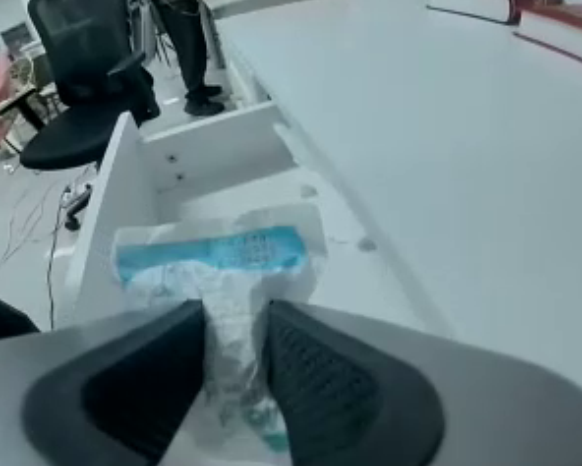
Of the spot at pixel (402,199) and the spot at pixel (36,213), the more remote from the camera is the spot at pixel (36,213).
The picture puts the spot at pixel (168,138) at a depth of 0.320 m.
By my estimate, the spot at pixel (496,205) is 0.131 m from the camera.
